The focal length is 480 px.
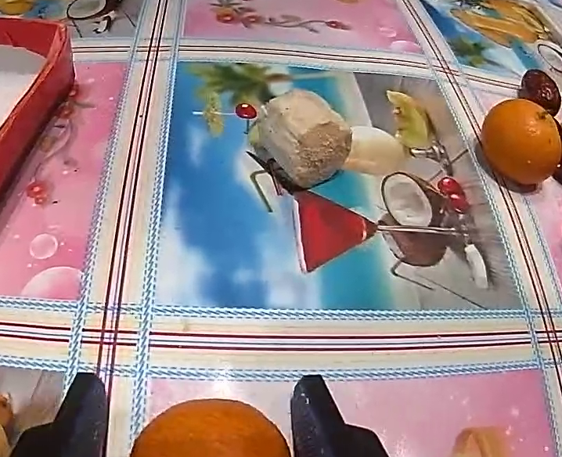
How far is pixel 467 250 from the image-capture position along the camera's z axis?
167 millimetres

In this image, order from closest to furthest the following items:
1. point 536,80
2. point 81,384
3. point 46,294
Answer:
1. point 81,384
2. point 46,294
3. point 536,80

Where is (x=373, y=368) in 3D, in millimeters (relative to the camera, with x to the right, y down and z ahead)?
(28, 40, 135)

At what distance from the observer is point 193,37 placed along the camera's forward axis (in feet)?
0.731

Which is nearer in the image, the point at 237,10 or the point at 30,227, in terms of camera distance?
the point at 30,227

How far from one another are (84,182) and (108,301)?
4.9cm

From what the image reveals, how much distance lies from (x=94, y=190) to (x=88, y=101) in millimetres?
52

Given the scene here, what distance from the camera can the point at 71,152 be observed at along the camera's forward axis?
6.61 inches

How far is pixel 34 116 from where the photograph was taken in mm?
153

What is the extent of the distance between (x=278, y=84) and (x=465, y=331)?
0.128m

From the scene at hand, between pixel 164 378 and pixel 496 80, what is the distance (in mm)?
230

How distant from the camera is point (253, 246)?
0.506 feet

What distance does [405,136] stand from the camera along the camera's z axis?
198 mm

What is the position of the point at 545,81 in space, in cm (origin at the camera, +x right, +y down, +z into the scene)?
(14.2, -7.8, 21.9)

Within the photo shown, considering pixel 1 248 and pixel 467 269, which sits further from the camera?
pixel 467 269

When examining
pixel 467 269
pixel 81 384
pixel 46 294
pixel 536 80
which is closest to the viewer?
pixel 81 384

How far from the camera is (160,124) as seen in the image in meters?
0.182

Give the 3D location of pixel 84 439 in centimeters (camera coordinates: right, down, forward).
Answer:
(-4.0, 4.5, 8.9)

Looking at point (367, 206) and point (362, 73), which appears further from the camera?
point (362, 73)

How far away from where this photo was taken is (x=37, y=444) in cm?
7.7

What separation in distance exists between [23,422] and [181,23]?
0.200m

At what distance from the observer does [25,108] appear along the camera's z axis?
0.141 metres

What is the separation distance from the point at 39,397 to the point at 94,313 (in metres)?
0.030
